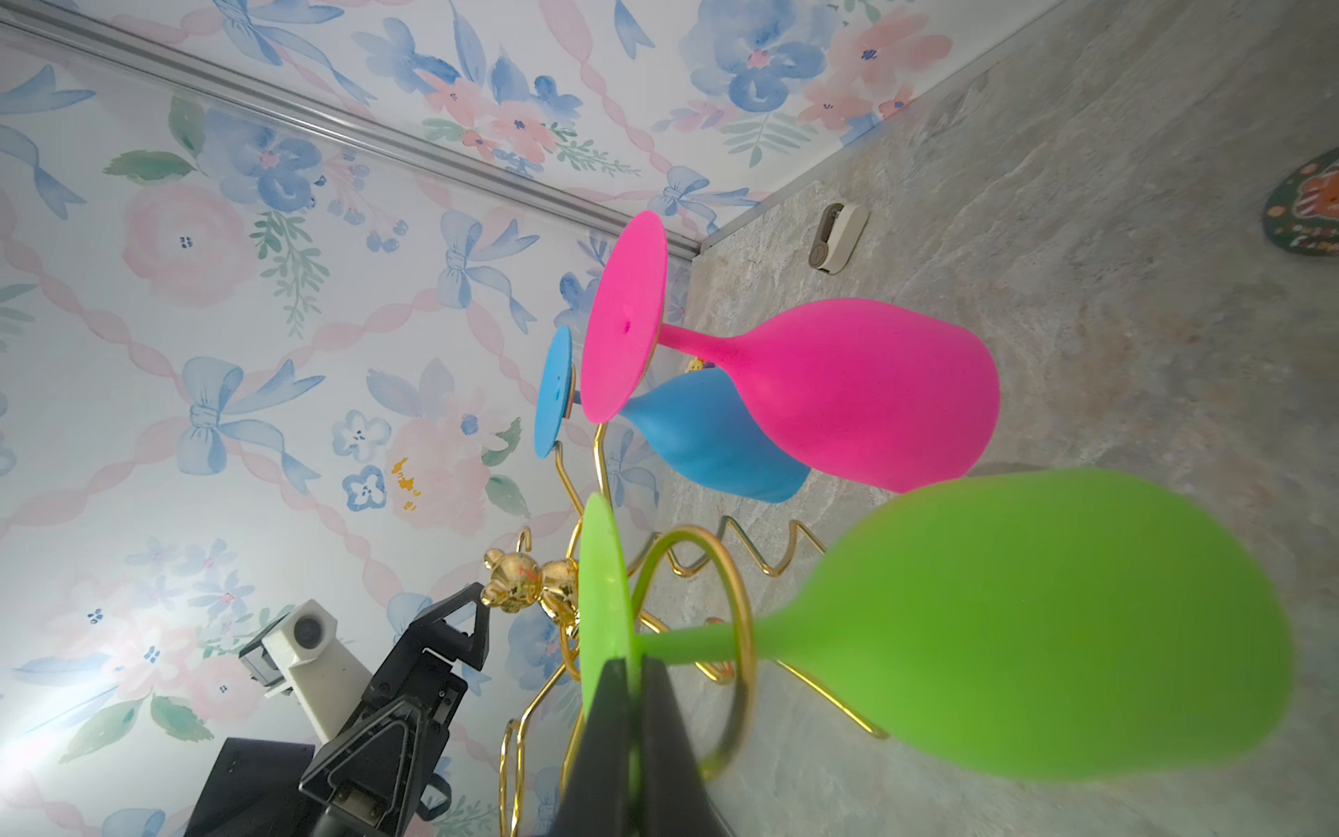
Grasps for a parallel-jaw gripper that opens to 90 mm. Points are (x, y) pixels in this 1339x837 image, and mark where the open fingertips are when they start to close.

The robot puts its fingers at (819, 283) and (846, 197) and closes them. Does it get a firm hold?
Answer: Yes

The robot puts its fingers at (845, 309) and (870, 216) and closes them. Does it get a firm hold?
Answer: No

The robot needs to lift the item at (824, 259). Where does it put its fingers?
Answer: [[842, 199], [844, 279]]

